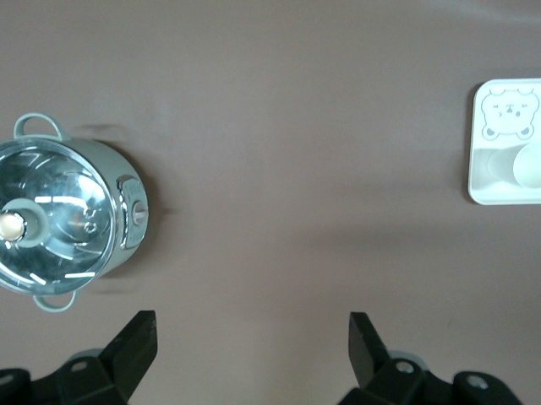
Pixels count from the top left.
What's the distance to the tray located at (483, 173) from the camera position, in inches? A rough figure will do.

Around 24 in

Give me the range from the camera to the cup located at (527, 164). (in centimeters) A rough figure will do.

Around 51 cm

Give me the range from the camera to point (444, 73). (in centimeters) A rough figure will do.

Around 58 cm

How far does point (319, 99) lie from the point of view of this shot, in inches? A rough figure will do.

Around 23 in

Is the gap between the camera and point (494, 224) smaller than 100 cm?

Yes

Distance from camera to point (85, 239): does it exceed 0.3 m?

Yes

